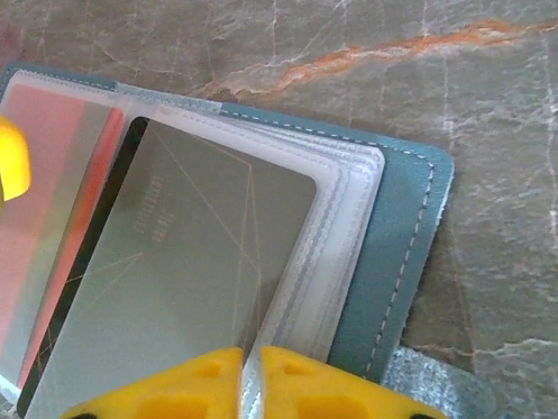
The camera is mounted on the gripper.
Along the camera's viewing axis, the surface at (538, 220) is nine centimetres out.
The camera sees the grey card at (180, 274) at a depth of eleven centimetres.
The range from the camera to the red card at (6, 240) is fourteen centimetres.
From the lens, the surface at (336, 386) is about seven centimetres away.
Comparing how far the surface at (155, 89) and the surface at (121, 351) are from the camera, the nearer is the surface at (121, 351).
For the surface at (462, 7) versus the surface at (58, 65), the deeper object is the surface at (58, 65).
